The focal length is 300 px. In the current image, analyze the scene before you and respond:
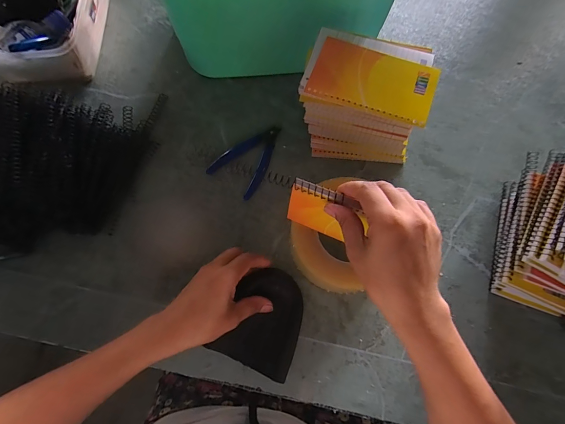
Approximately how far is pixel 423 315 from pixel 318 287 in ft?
0.537

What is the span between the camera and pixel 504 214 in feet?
1.315

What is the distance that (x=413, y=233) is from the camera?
0.217 meters

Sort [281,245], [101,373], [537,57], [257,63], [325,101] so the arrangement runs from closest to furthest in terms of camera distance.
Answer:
1. [101,373]
2. [325,101]
3. [281,245]
4. [257,63]
5. [537,57]

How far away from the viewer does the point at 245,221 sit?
1.307ft

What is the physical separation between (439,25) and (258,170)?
42.6cm

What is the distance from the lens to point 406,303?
220mm

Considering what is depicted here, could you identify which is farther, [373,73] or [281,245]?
[281,245]

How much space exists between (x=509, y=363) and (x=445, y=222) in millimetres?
176

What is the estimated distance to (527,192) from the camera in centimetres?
36.8

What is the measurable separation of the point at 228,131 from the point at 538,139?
1.506 ft

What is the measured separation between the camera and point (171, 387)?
0.472 metres

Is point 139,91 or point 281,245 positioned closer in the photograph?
point 281,245

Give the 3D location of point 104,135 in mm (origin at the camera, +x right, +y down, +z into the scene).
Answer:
(-241, -104, 413)

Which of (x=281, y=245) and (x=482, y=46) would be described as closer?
(x=281, y=245)

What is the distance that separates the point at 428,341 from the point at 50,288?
0.412 meters

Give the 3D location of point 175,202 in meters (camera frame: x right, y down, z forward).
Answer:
(-0.142, -0.013, 0.403)

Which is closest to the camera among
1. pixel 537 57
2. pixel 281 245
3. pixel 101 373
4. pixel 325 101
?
pixel 101 373

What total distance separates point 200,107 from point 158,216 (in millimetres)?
177

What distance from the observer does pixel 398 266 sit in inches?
8.58

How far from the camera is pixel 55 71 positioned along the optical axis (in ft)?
1.575

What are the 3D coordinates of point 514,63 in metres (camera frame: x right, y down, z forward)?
(0.385, -0.246, 0.504)

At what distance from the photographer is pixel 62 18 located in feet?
1.496
